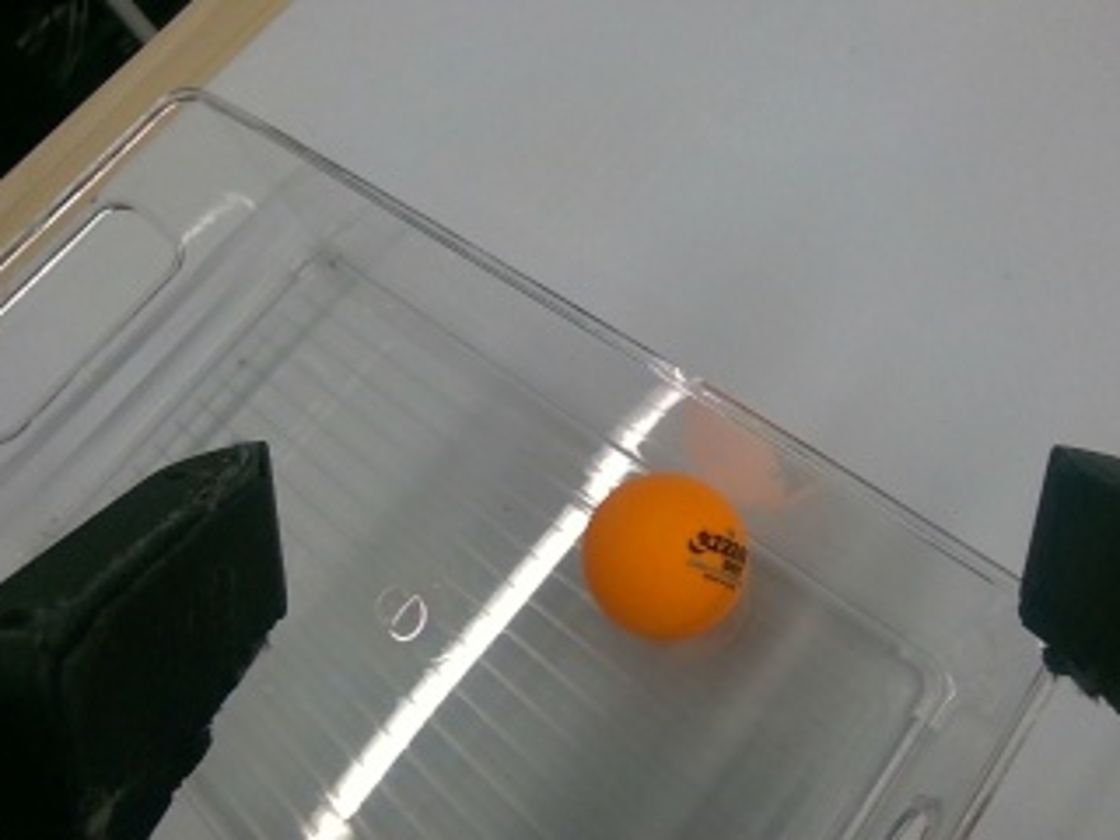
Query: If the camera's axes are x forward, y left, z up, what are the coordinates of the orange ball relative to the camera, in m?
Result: [0.169, -0.018, -0.026]
